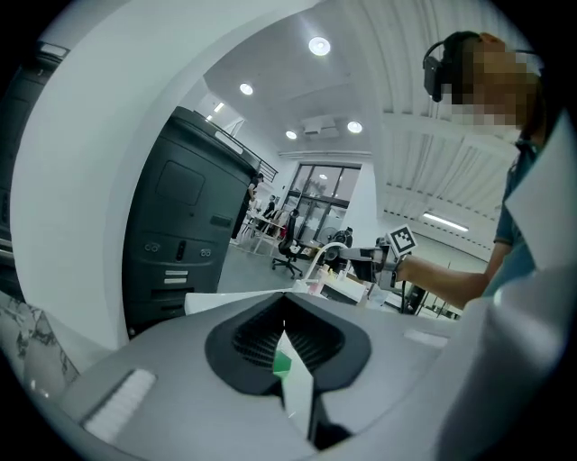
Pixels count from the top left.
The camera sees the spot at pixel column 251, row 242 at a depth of 3.53 m.
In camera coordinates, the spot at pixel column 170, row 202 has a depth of 0.39 m.
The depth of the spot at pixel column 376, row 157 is 1.77 m.
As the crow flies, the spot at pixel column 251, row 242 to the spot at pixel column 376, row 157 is 3.30 m.
